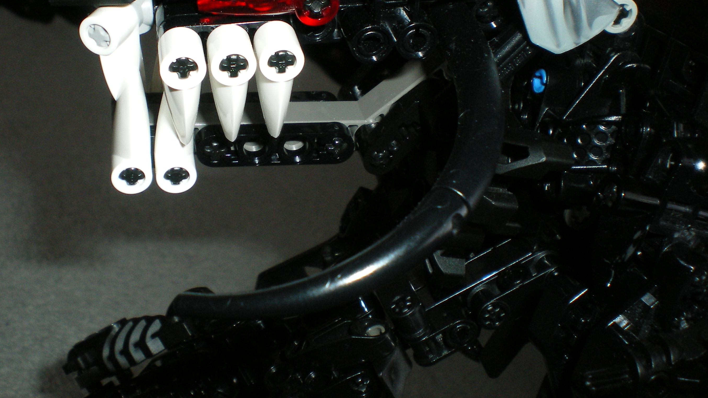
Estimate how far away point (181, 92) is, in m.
0.145
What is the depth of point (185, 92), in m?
0.145
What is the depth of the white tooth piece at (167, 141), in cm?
16.2
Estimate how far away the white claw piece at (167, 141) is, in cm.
16.2
